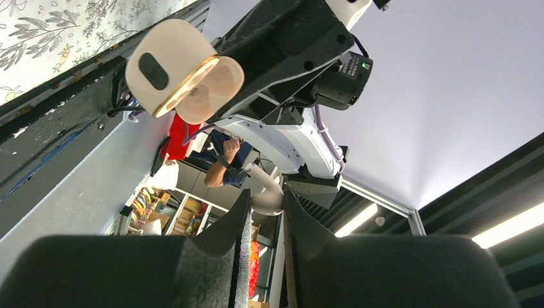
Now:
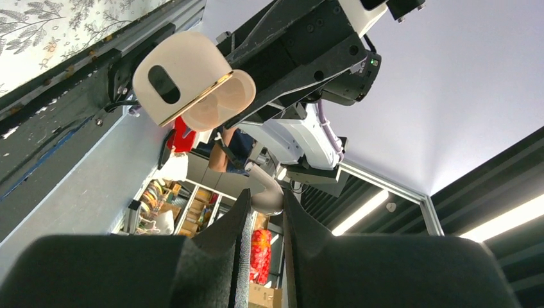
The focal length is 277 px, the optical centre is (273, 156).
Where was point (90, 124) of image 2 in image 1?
[93, 127]
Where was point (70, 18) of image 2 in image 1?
[84, 27]
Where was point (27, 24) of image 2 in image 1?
[46, 31]
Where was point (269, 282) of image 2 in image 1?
[256, 295]
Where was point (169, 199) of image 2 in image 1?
[158, 208]
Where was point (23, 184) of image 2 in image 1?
[26, 183]
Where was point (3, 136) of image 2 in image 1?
[14, 135]
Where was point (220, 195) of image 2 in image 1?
[209, 205]
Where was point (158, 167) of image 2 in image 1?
[151, 174]
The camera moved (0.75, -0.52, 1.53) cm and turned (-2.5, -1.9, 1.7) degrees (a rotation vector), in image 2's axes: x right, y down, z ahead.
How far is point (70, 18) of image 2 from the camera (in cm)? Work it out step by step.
Match in image 1: (84, 27)
Lens distortion: small
Without the rotation = (84, 27) rotated by (2.5, 1.9, -1.7) degrees = (90, 21)
Parallax in x = 90 - 70 = 20 px
Pixels from centre = 90 - 273 = -183 px
Depth = (focal length * move right - pixels from centre * move ahead) / parallax = (277 * 0.75 - (-183) * 1.53) / 20 = (207.75 - (-279.99)) / 20 = 487.74 / 20 = 24.4 cm
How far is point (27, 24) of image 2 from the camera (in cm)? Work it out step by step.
Match in image 1: (46, 31)
Lens distortion: small
Without the rotation = (46, 31) rotated by (2.5, 1.9, -1.7) degrees = (53, 26)
Parallax in x = 53 - 27 = 26 px
Pixels from centre = 53 - 273 = -220 px
Depth = (focal length * move right - pixels from centre * move ahead) / parallax = (277 * 0.75 - (-220) * 1.53) / 26 = (207.75 - (-336.6)) / 26 = 544.35 / 26 = 20.9 cm
